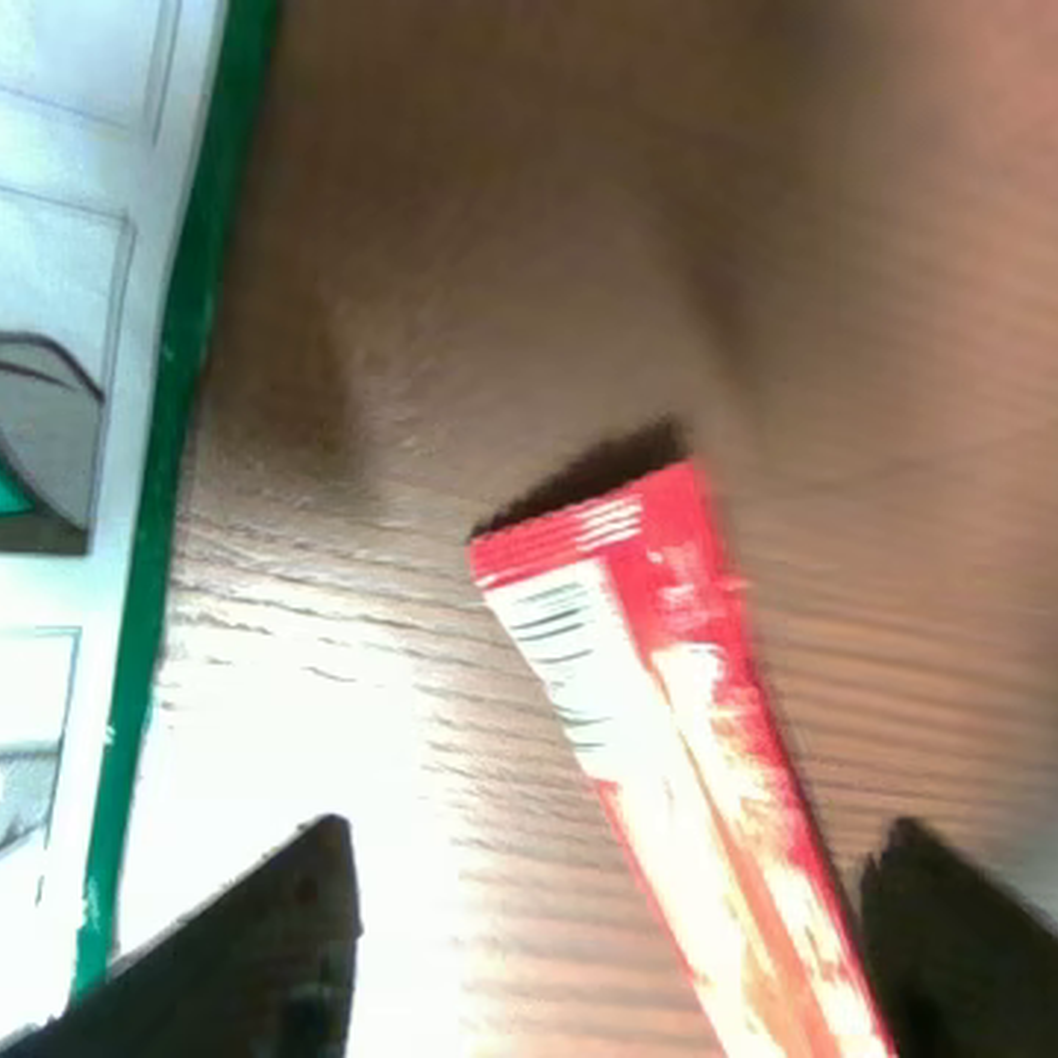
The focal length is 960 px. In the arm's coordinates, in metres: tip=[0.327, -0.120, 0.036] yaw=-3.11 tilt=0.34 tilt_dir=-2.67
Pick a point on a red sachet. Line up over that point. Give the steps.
Red sachet: pixel (603, 577)
Going straight down, the gripper lands at: (495, 659)
Gap right in the picture ~ 0.014 m
Gap up in the picture ~ 0.013 m
Picture right, in the arm's axes = (cos(yaw), sin(yaw)) = (cos(-3.11), sin(-3.11)) = (-1.000, -0.032)
Picture up, in the arm's axes = (-sin(yaw), cos(yaw)) = (0.032, -1.000)
Move = gap right * picture right + gap up * picture up = 0.014 * (-1.000, -0.032) + 0.013 * (0.032, -1.000) = (-0.014, -0.013) m
New position = tip + move = (0.327, -0.120) + (-0.014, -0.013) = (0.313, -0.133) m
Distance to move = sqrt((-0.014)**2 + (-0.013)**2) = 0.019 m
Lined up before the move (within 0.02 m)? 0.019 < 0.02, so yes
